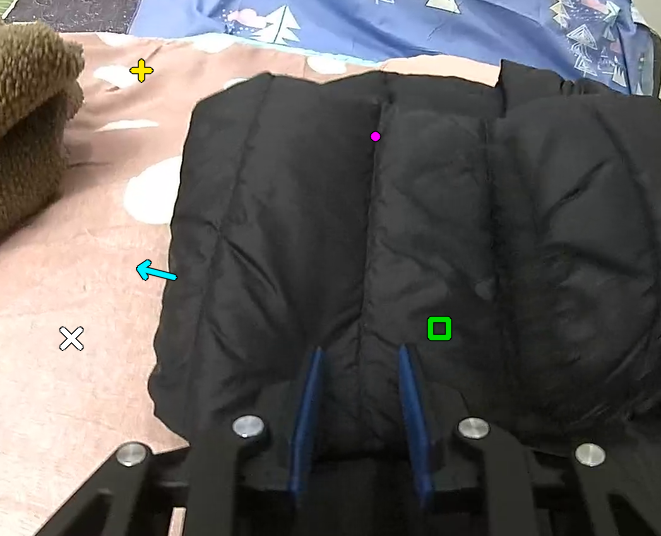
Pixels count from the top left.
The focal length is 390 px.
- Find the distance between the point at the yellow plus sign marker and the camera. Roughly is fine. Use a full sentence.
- The range from the camera to the point at the yellow plus sign marker is 455mm.
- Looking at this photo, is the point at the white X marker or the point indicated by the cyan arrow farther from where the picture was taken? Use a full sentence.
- Ranking the point at the white X marker and the point indicated by the cyan arrow by depth, the farther comes out as the point indicated by the cyan arrow.
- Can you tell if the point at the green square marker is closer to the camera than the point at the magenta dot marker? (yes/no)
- yes
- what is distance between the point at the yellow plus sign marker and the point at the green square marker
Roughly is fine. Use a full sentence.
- distance from the point at the yellow plus sign marker to the point at the green square marker is roughly 537mm
